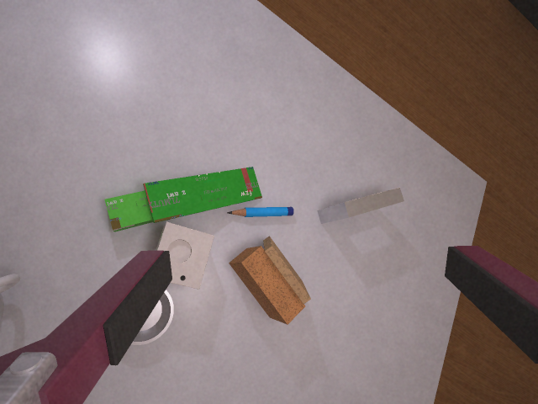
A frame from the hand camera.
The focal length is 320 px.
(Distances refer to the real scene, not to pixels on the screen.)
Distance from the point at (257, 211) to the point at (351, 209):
15.3 centimeters
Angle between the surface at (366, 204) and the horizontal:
0°
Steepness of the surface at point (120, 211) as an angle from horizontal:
0°
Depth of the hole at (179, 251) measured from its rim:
0.6 centimeters
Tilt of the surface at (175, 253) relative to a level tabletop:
0°
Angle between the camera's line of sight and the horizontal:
66°
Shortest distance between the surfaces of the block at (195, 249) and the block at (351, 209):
21.2 centimeters
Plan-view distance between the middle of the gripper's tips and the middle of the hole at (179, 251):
1.9 centimeters
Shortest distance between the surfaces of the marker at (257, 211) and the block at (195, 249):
5.3 centimeters
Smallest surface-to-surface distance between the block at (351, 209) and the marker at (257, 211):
5.5 centimeters
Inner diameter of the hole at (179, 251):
3.1 centimeters
